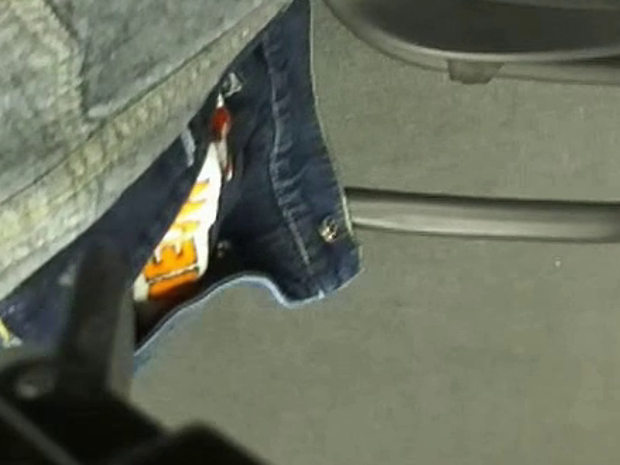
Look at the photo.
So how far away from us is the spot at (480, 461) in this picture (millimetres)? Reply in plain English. Along the camera's viewing axis, the spot at (480, 461) is 2218 millimetres out.
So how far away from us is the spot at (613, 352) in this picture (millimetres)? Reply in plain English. Along the camera's viewing axis, the spot at (613, 352) is 1962 millimetres out.
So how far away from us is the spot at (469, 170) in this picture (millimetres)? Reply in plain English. Along the camera's viewing axis, the spot at (469, 170) is 1602 millimetres out.
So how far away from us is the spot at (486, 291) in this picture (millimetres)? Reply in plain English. Along the camera's viewing axis, the spot at (486, 291) is 1855 millimetres out.
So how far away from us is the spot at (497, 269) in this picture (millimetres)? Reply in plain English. Along the camera's viewing axis, the spot at (497, 269) is 1814 millimetres out.
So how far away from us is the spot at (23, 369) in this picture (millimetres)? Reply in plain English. Along the camera's viewing axis, the spot at (23, 369) is 116 millimetres out.
